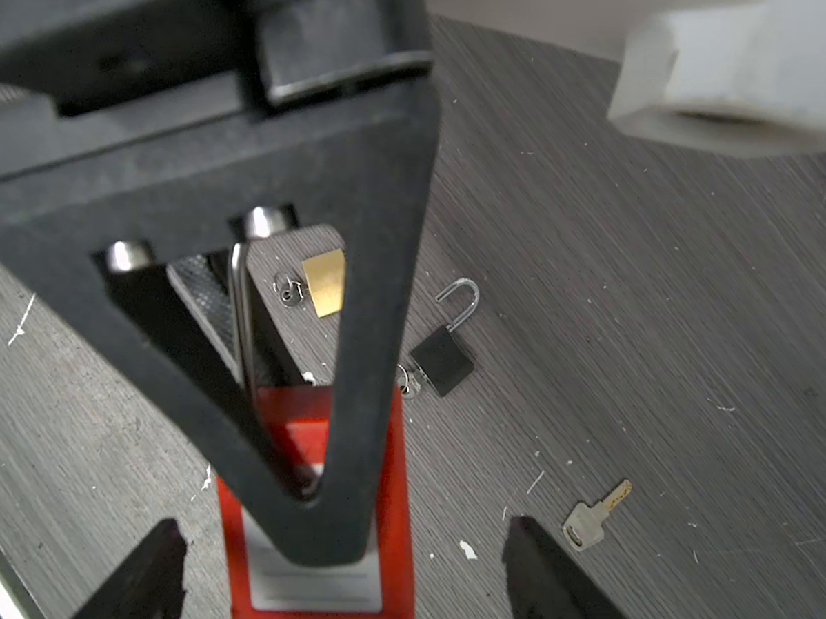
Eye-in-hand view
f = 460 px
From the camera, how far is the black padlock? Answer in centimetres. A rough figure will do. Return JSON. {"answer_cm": 28}
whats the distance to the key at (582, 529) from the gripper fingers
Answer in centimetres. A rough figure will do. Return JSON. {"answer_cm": 26}
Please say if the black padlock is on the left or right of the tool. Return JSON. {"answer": "right"}
